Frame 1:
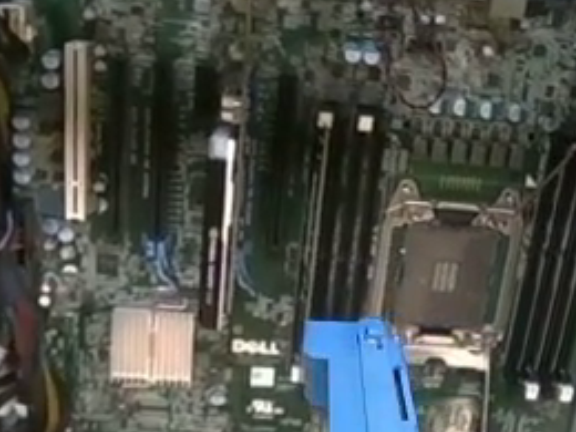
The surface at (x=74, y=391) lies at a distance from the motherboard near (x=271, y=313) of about 4.7 inches.
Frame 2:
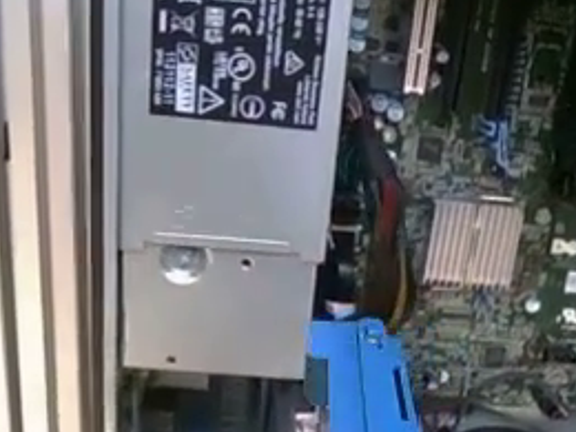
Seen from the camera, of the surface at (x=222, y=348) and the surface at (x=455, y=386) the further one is the surface at (x=455, y=386).
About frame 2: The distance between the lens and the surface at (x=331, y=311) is 16.2 inches.
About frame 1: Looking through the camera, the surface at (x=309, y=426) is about 19.8 inches away.
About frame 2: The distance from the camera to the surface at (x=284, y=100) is 10.8 inches.
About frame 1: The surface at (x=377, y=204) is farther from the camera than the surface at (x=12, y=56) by 3.0 inches.
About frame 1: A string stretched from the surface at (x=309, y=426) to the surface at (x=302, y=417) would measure 0.3 inches.
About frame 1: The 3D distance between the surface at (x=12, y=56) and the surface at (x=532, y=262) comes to 11.2 inches.
